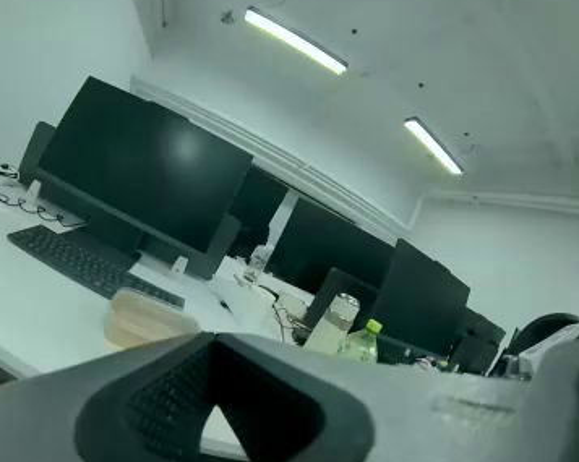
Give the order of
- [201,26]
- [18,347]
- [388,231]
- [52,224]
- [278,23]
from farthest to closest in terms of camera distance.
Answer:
[388,231] → [201,26] → [278,23] → [52,224] → [18,347]

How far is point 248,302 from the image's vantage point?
0.684 metres

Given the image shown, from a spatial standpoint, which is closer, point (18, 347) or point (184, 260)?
point (18, 347)

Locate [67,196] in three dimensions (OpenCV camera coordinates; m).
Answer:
(-0.704, -0.103, 0.570)

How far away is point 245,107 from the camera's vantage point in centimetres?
291.3

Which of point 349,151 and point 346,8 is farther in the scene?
point 349,151

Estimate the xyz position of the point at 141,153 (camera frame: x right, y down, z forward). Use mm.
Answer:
(-370, -202, 528)

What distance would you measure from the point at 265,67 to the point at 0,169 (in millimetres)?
3245

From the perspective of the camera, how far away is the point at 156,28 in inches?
88.08

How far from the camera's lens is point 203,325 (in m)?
0.541

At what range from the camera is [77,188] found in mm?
461

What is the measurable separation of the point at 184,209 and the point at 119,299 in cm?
29.9

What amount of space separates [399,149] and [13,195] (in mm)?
4210

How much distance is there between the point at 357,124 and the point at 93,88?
352.2 centimetres

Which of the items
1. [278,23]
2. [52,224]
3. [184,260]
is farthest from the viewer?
[278,23]

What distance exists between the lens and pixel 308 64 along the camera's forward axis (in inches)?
108.35

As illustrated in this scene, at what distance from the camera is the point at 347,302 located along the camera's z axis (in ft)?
2.232

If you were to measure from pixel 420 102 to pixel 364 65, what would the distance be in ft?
2.753

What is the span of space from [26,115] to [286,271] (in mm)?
2044

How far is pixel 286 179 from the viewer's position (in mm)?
3083

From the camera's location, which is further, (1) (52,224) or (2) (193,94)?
(2) (193,94)

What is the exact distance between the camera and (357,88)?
2.918 m

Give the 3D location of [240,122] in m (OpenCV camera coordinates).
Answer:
(-0.563, -1.384, 2.898)
